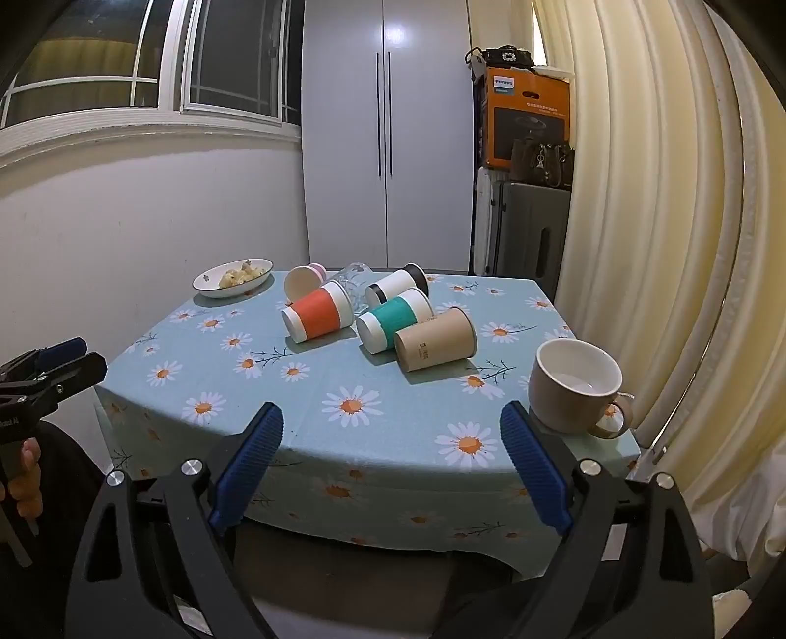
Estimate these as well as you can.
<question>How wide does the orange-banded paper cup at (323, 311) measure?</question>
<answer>Approximately 6.4 cm</answer>
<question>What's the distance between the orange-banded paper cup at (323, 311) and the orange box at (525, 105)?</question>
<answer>Approximately 139.2 cm</answer>
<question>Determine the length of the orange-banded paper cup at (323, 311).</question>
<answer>Approximately 9.9 cm</answer>
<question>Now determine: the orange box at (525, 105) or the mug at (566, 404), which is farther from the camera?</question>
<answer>The orange box</answer>
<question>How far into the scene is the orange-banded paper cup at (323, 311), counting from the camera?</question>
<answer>Approximately 42.4 cm</answer>
